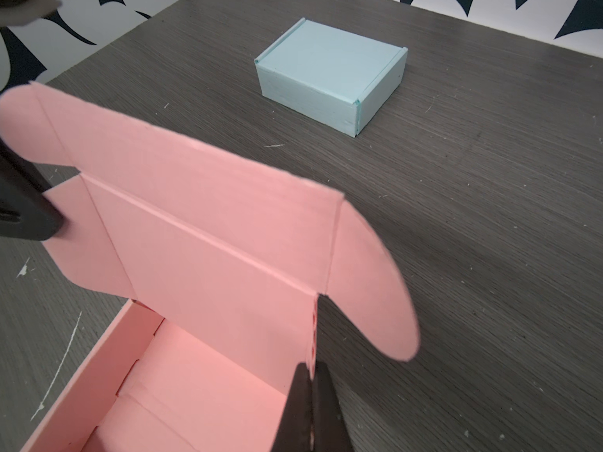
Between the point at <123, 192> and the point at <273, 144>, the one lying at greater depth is the point at <273, 144>.
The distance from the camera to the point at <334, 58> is 30.5 cm.
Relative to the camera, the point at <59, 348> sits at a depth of 24.2 cm.
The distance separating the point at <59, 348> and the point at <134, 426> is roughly 10.8 cm.
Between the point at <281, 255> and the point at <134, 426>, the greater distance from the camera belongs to the point at <134, 426>.
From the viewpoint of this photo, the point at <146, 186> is 11.0 cm away.
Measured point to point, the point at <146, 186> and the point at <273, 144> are 22.1 cm apart.
